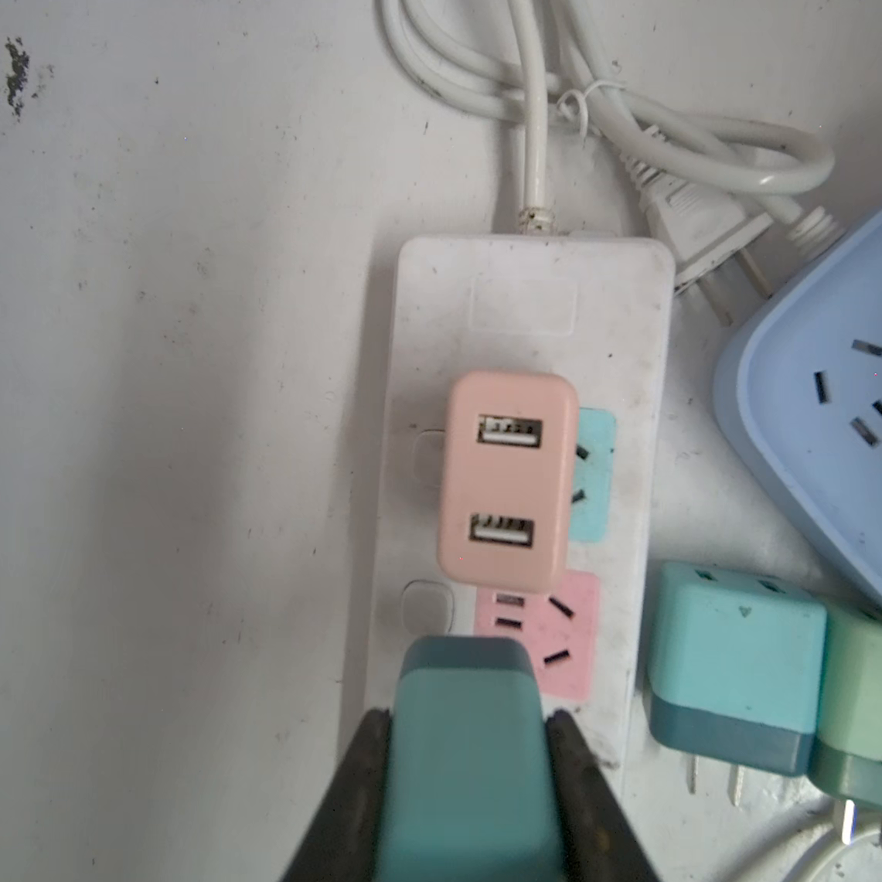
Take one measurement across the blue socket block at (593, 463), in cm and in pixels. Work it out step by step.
Actual size ≈ 3.4 cm
Endpoints: (586, 542), (598, 409)
Size in pixels = √((598 − 586)² + (542 − 409)²) = 134 px
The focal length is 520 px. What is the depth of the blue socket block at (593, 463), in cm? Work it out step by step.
Depth = focal length × actual size / size in pixels = 520 × 3.4 / 134 = 13.2 cm
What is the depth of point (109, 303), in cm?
20.8
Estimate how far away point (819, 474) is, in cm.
13.2
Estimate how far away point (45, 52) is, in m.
0.211
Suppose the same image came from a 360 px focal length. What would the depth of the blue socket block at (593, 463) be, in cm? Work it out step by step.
Depth = focal length × actual size / size in pixels = 360 × 3.4 / 134 = 9.1 cm
